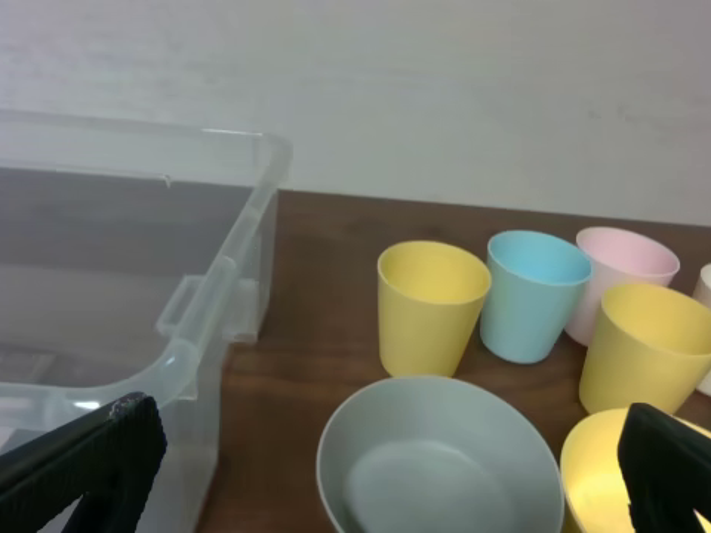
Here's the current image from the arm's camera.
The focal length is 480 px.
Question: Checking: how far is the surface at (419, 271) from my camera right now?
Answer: 34.7 centimeters.

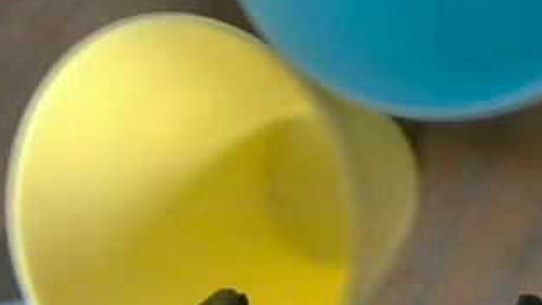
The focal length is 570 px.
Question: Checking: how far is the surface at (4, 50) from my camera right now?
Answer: 25.3 centimeters.

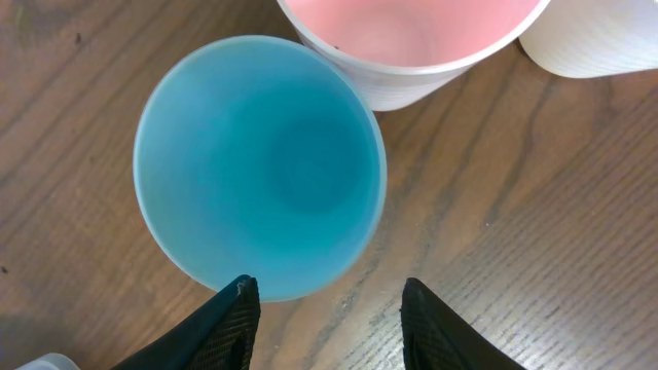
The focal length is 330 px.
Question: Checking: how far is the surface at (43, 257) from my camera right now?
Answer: 21.1 centimeters.

